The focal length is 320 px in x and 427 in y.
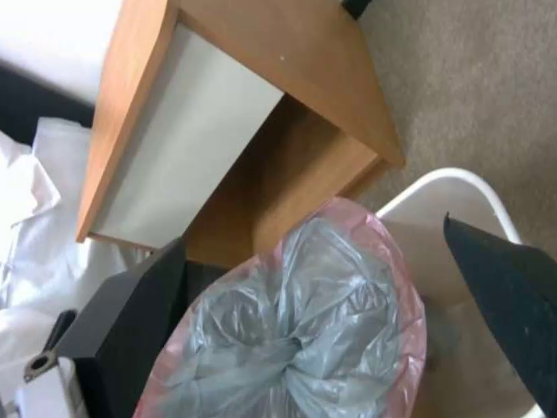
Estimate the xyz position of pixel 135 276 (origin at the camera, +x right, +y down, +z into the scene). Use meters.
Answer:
(-0.042, 0.015, 0.097)

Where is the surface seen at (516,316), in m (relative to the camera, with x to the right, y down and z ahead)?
(0.065, 0.022, 0.083)

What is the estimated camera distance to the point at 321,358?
268mm

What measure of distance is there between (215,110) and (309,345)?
0.846 feet

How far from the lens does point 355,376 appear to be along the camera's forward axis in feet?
0.833

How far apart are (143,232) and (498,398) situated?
58.7 centimetres

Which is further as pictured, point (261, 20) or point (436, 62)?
point (436, 62)

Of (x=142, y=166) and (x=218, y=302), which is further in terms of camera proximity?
(x=142, y=166)

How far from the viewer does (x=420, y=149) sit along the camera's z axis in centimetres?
58.0

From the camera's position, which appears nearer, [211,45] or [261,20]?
[211,45]

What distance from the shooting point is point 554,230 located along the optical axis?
1.330 ft

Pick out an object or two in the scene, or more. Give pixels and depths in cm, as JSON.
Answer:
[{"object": "bag", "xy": [290, 336], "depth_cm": 30.3}]

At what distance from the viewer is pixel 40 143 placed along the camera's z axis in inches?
26.95

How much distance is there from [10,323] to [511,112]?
0.749 m

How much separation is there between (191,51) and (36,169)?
0.454 meters

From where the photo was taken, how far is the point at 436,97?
1.858 ft

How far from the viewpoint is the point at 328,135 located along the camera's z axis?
2.193 ft

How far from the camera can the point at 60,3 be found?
62.8 centimetres
